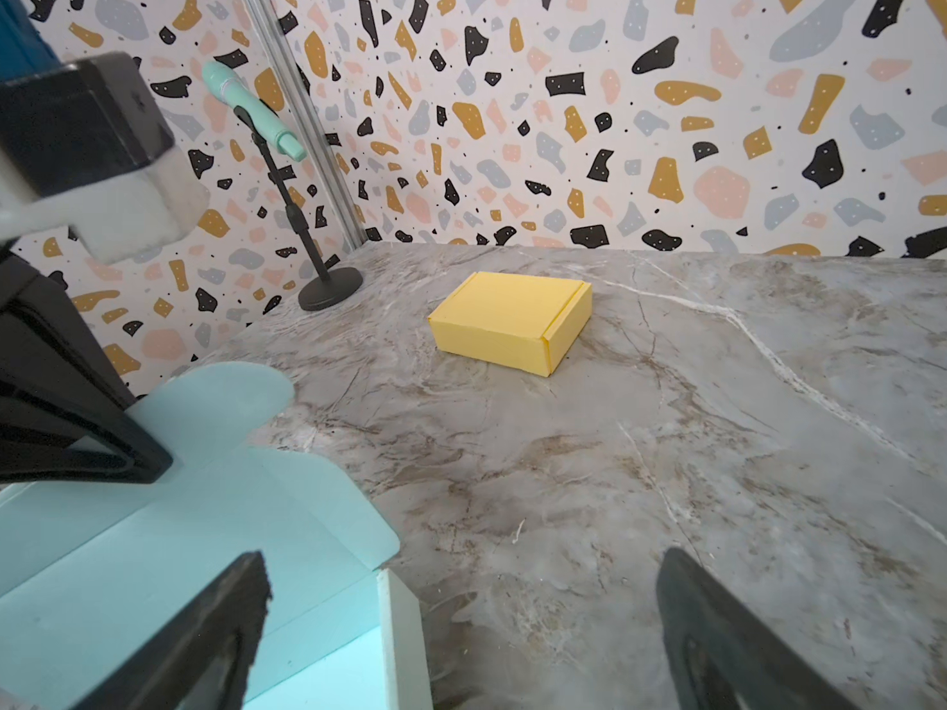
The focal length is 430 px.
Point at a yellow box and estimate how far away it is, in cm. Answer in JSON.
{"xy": [512, 321], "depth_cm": 43.9}
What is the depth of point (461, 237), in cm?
79.1
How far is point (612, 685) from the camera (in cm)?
22.5
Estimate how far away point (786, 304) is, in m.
0.408
